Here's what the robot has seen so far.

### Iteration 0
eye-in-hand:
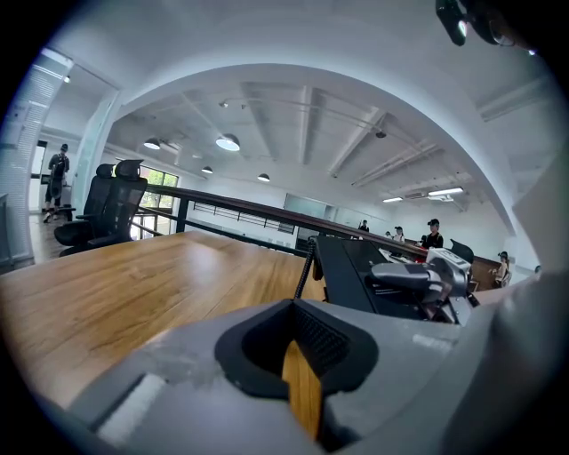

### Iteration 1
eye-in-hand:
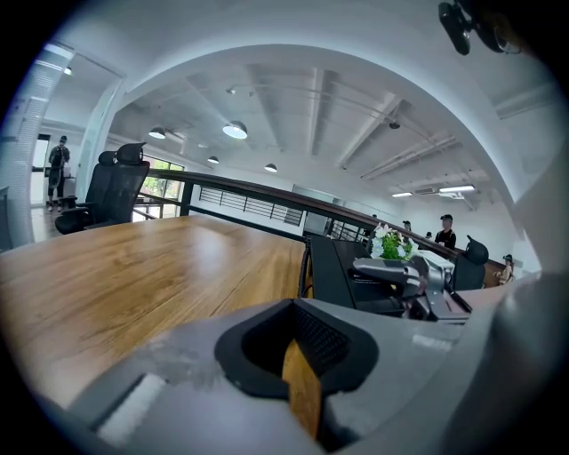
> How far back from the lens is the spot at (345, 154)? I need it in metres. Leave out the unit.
3.87
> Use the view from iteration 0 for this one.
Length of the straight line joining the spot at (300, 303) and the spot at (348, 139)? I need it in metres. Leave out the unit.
4.19
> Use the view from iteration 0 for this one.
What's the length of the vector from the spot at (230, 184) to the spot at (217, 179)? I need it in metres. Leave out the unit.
0.63
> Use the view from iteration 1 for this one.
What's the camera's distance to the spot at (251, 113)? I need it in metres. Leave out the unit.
2.85
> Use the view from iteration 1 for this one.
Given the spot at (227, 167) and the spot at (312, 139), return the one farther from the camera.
spot at (227, 167)
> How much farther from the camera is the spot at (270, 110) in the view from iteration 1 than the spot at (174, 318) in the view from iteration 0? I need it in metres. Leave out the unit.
2.66
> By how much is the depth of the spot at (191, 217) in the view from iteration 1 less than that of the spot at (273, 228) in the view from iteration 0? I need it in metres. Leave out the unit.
4.91
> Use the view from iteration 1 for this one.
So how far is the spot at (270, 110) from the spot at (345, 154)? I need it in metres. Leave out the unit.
2.67
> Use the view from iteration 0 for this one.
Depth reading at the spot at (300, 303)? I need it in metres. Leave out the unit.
0.09
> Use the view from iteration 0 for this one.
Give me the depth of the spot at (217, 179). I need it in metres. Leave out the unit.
4.90
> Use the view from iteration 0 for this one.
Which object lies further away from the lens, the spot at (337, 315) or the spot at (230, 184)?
spot at (230, 184)
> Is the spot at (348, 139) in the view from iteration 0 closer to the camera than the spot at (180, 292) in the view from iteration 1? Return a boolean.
false
